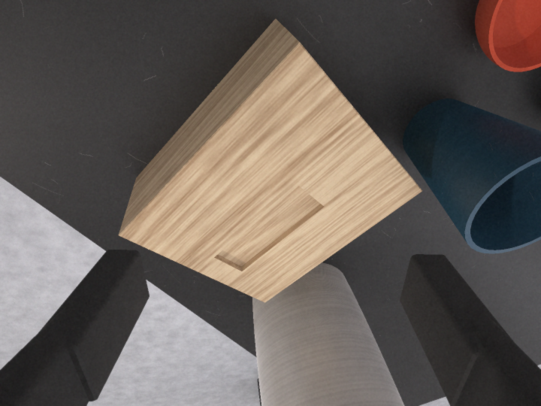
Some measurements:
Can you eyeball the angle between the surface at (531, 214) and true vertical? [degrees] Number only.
7
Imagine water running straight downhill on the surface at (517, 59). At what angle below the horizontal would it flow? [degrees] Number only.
73
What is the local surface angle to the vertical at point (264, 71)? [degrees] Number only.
0
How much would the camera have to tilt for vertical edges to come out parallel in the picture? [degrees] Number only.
50
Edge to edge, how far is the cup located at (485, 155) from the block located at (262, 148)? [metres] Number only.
0.009
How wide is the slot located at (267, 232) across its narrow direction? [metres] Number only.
0.024
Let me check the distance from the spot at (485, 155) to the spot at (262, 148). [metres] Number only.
0.115
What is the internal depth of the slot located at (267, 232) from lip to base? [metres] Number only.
0.004
